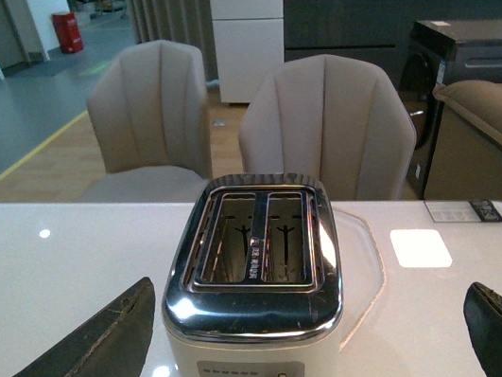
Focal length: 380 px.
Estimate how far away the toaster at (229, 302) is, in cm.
29.9
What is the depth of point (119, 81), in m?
1.327
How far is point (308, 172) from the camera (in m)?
1.193
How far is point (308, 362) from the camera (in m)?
0.282
